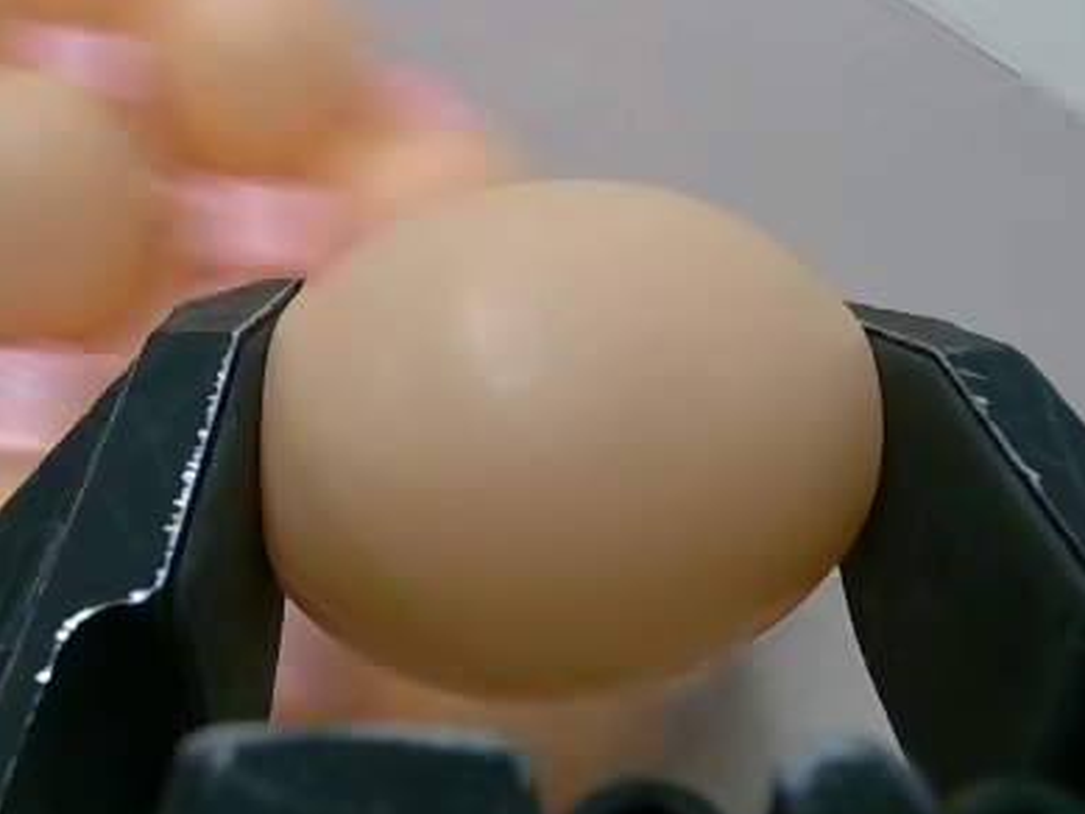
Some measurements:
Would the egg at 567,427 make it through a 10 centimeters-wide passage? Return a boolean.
True
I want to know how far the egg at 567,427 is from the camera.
Maybe 7.2 centimeters.
